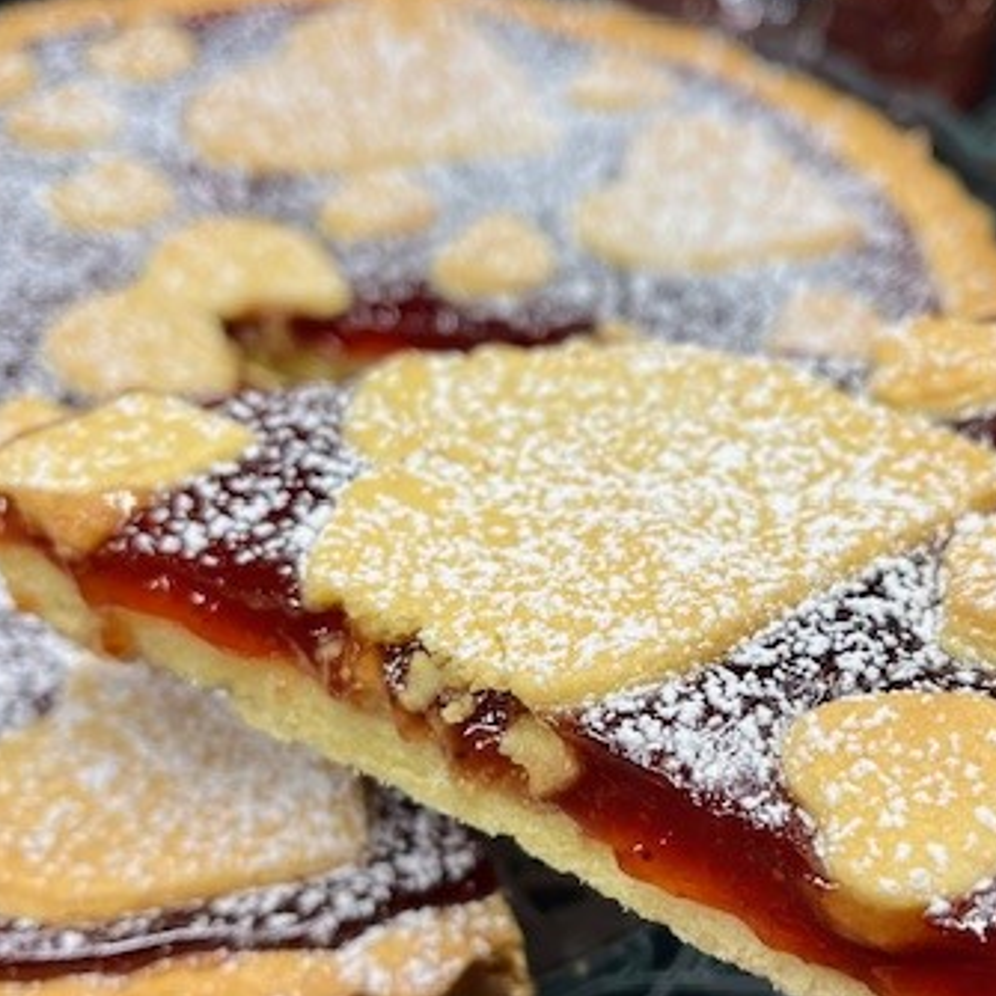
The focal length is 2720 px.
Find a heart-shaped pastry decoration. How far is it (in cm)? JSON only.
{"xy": [367, 96], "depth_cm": 40.3}
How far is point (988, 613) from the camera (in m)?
0.274
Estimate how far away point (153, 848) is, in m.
0.295
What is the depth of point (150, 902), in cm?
29.5
